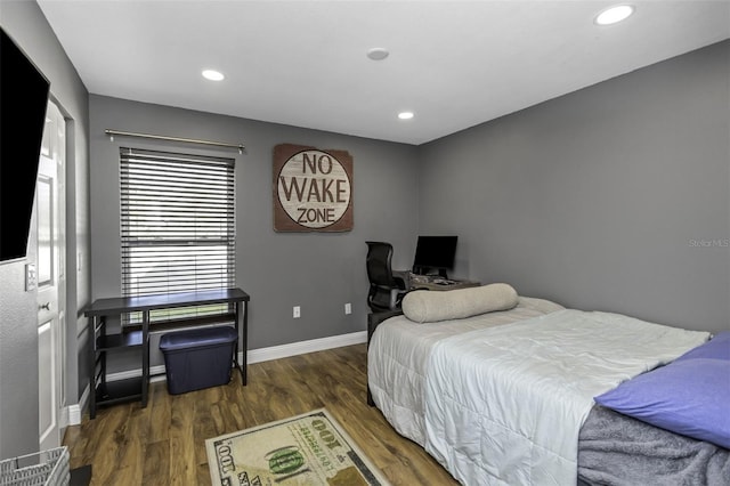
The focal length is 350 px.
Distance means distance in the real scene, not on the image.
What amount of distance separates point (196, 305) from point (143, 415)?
0.82 meters

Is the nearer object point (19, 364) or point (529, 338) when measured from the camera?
point (19, 364)

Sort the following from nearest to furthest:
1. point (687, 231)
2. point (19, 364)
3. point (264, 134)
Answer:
point (19, 364) → point (687, 231) → point (264, 134)

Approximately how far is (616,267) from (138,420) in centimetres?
357

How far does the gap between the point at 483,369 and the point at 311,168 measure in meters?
2.73

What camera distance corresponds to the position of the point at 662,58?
7.53 feet

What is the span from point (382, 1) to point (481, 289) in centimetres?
202

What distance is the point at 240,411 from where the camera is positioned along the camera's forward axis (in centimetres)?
254

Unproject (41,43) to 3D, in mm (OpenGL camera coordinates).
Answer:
(-1613, 993, -1748)

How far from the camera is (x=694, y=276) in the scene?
7.24 ft

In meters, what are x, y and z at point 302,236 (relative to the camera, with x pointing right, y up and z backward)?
(-0.66, 0.07, -3.74)

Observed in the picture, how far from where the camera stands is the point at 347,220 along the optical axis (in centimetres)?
398

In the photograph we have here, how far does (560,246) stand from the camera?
2.95m

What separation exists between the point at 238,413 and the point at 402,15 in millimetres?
2728

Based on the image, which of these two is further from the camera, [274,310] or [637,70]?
[274,310]

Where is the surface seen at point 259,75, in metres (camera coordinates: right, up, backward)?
(-0.75, 1.19, -2.50)

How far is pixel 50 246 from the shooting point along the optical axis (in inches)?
76.6

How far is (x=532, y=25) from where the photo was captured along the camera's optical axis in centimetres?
191

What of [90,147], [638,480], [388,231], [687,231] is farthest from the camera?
[388,231]

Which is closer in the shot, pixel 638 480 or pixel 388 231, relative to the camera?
pixel 638 480

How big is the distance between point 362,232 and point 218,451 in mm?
2598

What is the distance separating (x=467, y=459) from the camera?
1737 mm

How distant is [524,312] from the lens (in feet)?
8.97
